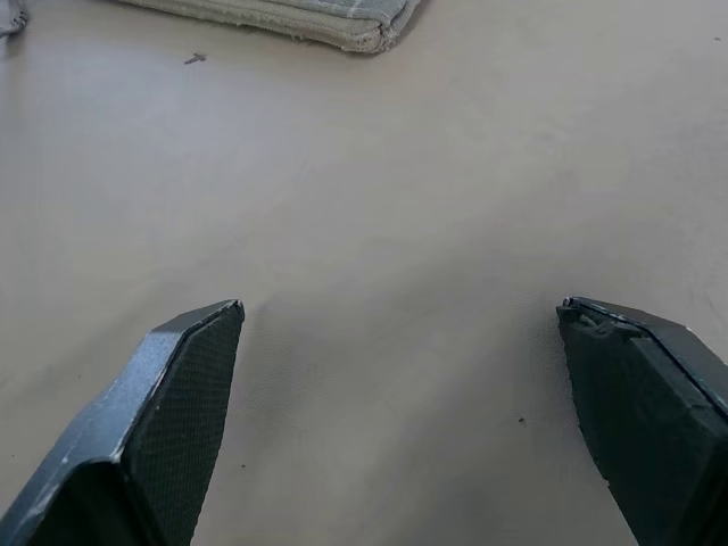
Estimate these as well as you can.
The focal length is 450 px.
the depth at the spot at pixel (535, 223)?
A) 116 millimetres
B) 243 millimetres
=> A
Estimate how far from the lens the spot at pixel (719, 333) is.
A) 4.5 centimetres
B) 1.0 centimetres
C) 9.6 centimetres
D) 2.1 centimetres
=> C
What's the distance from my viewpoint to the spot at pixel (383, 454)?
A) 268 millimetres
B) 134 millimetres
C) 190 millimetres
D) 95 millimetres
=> D
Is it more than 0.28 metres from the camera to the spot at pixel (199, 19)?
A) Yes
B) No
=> B
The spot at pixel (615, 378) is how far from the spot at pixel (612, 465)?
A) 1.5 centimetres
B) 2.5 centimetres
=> A
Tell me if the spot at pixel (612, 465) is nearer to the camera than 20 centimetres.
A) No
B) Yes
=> B
